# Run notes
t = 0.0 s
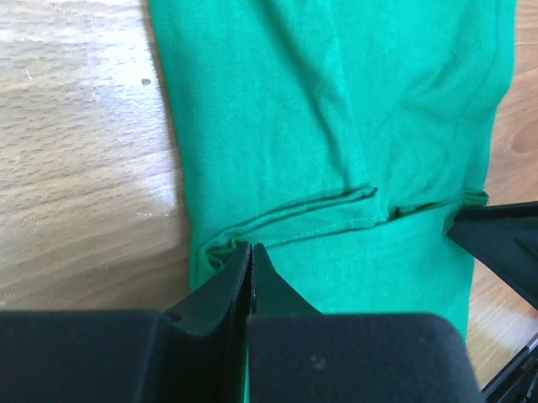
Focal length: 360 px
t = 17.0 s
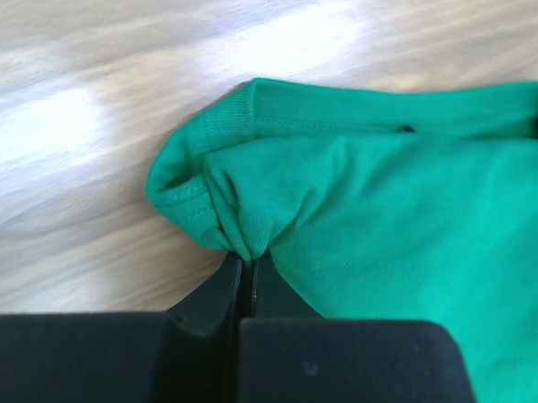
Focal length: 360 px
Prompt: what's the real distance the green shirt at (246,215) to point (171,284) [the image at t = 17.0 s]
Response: 4.8 centimeters

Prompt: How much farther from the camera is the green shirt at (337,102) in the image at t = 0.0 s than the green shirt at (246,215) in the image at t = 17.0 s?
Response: 3.1 centimeters

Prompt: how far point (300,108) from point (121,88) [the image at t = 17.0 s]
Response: 6.8 centimeters

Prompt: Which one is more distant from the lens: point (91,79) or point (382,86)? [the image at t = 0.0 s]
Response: point (382,86)

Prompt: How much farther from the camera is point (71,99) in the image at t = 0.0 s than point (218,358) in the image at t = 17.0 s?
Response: 6.2 centimeters

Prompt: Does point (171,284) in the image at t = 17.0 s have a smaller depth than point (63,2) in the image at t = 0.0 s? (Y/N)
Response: N

